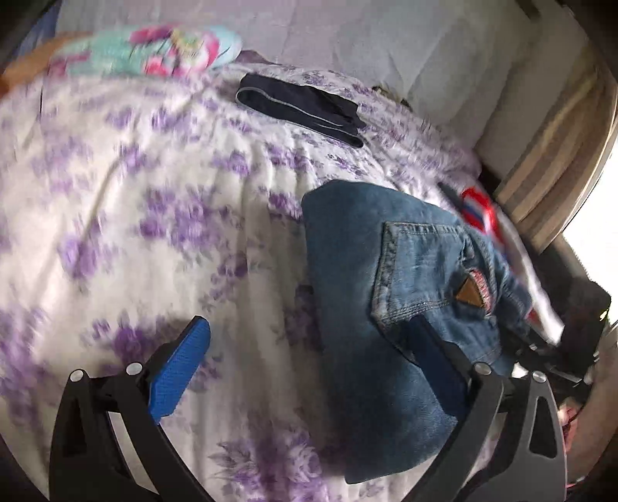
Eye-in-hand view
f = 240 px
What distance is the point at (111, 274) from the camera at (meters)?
approximately 0.094 meters

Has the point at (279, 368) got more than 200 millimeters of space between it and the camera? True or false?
false

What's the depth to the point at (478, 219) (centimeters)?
approximately 42.3 centimeters

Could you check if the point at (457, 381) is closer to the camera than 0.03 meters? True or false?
false

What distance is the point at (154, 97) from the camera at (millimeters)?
approximately 214 millimeters

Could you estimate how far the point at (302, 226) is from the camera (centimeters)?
approximately 18.6 centimeters

